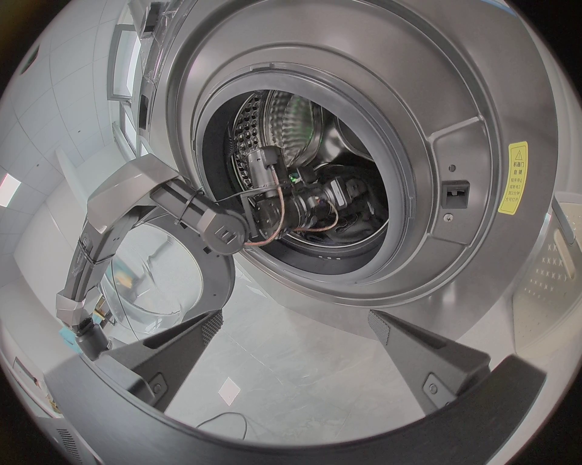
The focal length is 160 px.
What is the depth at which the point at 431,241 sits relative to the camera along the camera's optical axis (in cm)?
11.7

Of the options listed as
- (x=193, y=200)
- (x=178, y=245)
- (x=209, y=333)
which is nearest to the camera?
(x=209, y=333)

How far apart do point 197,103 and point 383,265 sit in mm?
303

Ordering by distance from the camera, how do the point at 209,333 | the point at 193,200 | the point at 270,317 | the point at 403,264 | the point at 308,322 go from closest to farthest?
the point at 209,333 → the point at 403,264 → the point at 193,200 → the point at 308,322 → the point at 270,317

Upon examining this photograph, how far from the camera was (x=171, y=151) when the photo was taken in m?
0.234

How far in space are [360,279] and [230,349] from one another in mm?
681

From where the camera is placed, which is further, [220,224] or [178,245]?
[178,245]

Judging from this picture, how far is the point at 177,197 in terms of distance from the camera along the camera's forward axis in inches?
6.79

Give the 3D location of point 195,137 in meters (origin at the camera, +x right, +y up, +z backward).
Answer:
(-0.137, 0.134, -0.182)

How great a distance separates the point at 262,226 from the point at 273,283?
0.273 meters

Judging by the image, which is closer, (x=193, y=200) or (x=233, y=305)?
(x=193, y=200)

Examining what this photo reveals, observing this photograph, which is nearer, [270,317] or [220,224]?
[220,224]

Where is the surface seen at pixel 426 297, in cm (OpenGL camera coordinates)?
(17.8, -8.7, -15.8)

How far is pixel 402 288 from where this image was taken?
180 mm

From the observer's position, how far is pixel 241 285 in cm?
90.3

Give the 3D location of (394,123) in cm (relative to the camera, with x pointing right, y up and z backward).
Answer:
(6.8, 7.2, -7.9)

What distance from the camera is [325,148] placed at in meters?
0.375

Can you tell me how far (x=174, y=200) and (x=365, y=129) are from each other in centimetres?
21.8

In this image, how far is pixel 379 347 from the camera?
0.359 metres

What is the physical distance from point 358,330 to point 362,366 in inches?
4.45

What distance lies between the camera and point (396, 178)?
0.101 metres

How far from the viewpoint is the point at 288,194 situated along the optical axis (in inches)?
8.74

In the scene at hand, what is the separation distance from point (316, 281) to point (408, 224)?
0.219m
